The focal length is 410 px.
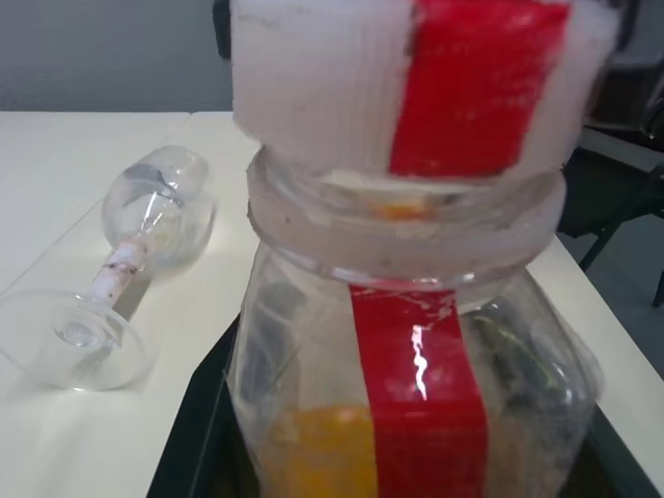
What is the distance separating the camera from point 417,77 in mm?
108

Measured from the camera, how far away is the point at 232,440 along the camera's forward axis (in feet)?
0.20

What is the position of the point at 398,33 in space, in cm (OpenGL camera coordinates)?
(1.6, 5.5, -10.5)

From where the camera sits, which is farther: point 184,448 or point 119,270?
point 119,270

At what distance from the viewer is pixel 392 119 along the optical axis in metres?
0.11

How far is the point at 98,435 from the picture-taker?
8.11 inches

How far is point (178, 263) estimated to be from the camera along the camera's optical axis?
1.051 ft

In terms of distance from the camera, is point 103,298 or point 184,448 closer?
point 184,448

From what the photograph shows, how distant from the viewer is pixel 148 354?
24.8 centimetres

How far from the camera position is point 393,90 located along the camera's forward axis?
0.360ft

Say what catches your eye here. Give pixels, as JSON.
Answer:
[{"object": "wine glass", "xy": [126, 259]}]

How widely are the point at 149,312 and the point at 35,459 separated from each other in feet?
0.33

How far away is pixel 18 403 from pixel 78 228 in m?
0.19

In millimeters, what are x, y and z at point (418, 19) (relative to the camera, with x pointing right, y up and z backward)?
(21, 58, -104)

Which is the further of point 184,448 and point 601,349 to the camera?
point 601,349

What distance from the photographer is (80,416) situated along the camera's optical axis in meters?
0.21

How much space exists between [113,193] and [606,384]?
1.085 feet
